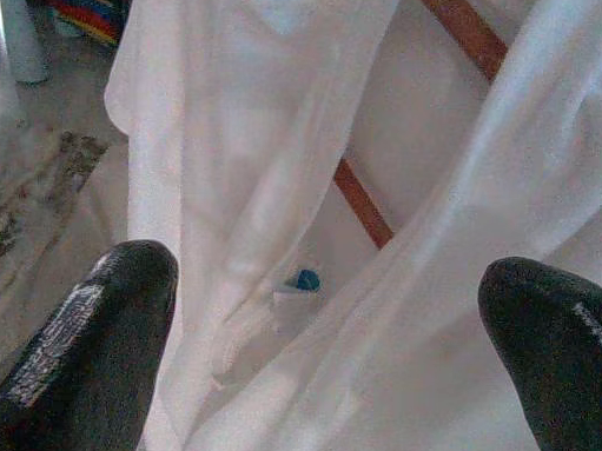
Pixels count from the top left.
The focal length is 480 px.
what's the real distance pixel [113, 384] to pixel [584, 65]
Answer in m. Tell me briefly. In the real scene, pixel [113, 384] and pixel [584, 65] are separated by 0.111m, point to point.
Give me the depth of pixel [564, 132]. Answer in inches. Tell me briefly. Pixel [564, 132] lies at roughly 4.3in from the camera.
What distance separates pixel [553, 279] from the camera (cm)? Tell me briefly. The camera is separated from pixel [553, 279] by 8.3cm.
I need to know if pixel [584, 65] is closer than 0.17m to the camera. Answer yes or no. yes
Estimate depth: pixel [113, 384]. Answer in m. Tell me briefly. Pixel [113, 384] lies at roughly 0.070m from the camera.
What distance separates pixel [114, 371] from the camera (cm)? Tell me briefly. The range from the camera to pixel [114, 371] is 7.0cm.
